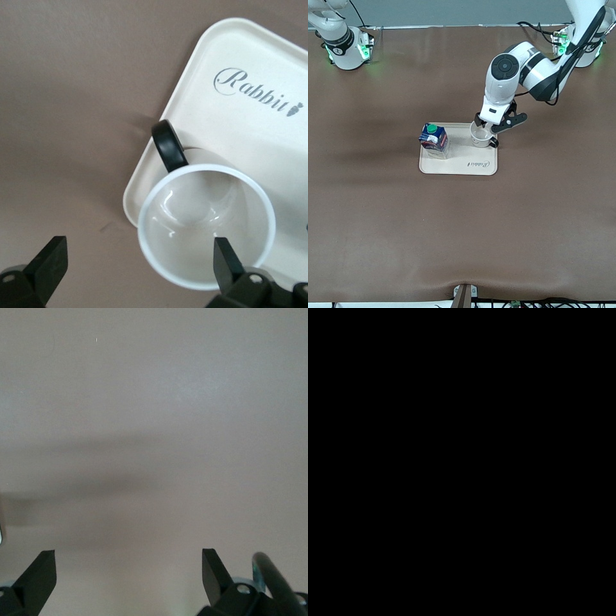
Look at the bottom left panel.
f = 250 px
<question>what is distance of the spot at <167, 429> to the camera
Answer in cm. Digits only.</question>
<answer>55.8</answer>
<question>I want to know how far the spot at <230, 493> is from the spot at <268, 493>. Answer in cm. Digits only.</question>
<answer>8.7</answer>
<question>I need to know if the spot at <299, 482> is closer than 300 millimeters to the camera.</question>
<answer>No.</answer>
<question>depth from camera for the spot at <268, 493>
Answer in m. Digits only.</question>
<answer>0.585</answer>
